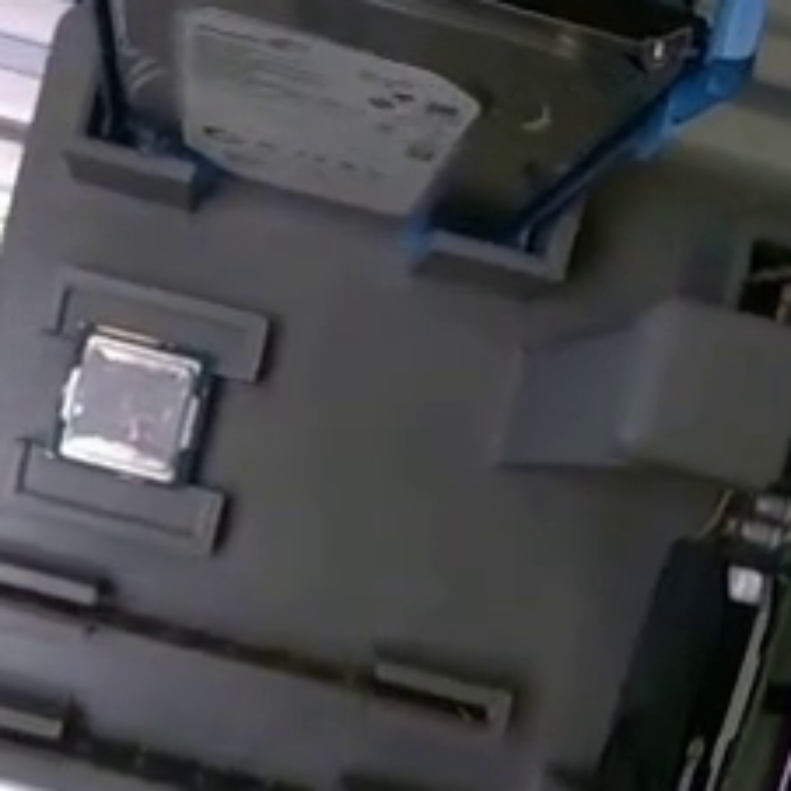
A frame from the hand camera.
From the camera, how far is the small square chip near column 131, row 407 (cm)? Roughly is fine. About 36 centimetres.
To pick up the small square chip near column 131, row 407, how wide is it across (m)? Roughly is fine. I'd say 0.04 metres.
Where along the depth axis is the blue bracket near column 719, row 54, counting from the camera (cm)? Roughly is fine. Looks like 21 centimetres.
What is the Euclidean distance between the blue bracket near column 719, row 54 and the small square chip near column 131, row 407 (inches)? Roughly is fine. Approximately 7 inches.
